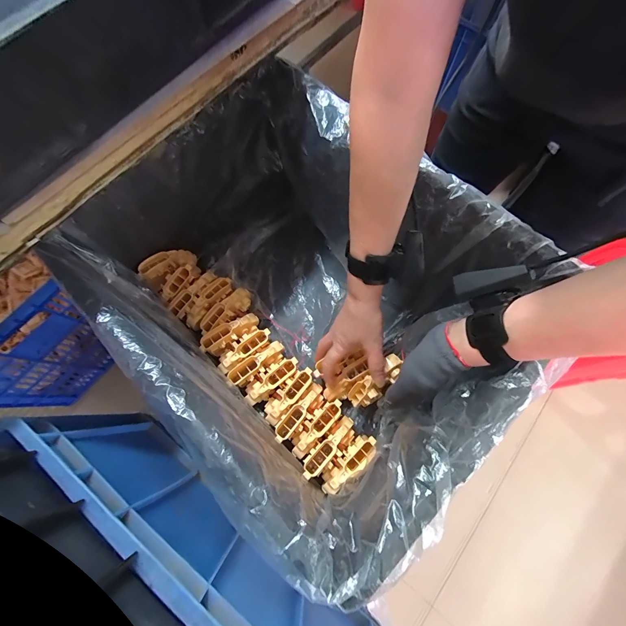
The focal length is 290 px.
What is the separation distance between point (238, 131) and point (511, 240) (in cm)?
41.2

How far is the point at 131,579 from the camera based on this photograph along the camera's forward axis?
9.71 inches

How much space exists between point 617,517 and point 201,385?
3.751 ft

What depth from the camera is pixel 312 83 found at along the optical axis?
40.5 cm

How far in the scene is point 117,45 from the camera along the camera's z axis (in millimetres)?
256

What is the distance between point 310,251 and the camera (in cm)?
59.4

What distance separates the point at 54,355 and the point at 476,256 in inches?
41.20

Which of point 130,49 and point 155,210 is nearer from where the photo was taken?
point 130,49

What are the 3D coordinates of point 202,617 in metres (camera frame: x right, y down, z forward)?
(-0.094, 0.259, 0.249)

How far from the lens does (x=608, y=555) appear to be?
2.480 ft

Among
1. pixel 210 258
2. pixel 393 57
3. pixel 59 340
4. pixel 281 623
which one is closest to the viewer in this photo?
pixel 393 57

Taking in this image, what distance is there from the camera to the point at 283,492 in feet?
0.937

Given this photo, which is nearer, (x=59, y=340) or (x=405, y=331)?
(x=405, y=331)

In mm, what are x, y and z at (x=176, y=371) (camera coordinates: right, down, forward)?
(-146, 62, 313)

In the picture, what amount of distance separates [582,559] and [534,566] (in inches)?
4.79

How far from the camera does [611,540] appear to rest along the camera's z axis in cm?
76.8

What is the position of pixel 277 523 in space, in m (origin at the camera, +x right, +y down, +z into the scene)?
(-0.031, 0.183, 0.255)

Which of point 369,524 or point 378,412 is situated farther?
point 378,412

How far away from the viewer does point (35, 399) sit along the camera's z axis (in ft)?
2.772

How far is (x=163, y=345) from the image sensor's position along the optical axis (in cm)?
36.4

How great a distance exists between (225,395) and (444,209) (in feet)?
1.205

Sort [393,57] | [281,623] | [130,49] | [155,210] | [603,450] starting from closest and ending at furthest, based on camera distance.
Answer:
[393,57] < [130,49] < [281,623] < [155,210] < [603,450]

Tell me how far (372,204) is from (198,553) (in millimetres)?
456
